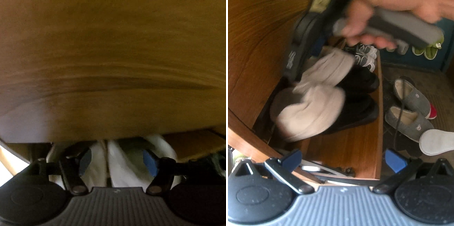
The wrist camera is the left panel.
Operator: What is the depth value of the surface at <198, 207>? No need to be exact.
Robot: 3 cm
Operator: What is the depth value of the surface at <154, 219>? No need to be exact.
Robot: 3 cm
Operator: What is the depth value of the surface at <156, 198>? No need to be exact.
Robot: 4 cm
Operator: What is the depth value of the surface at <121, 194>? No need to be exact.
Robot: 5 cm
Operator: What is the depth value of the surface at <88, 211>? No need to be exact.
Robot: 4 cm
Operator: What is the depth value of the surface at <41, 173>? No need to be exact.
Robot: 6 cm
